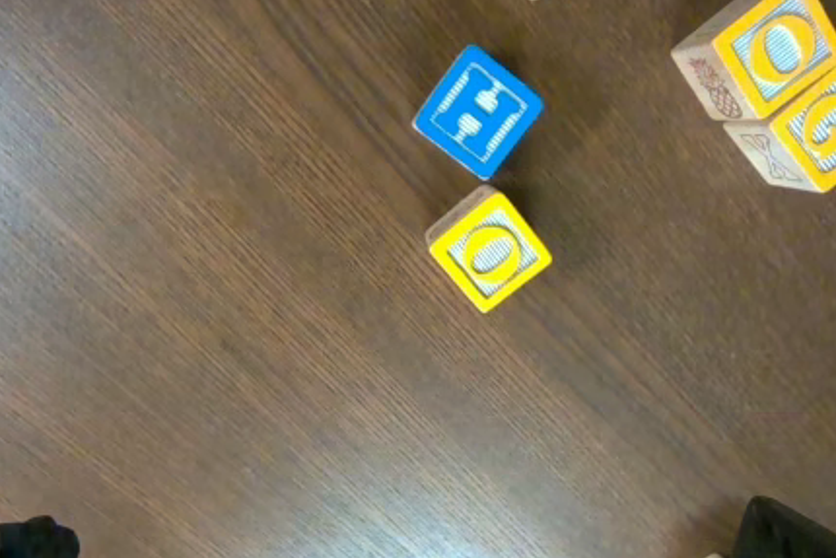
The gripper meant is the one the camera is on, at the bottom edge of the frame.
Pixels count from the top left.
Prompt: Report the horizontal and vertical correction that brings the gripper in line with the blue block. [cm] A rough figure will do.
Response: 3 right / 5 up

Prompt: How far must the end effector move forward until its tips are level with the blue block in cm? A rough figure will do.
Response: 13

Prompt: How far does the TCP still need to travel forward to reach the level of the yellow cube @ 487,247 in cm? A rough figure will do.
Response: 13

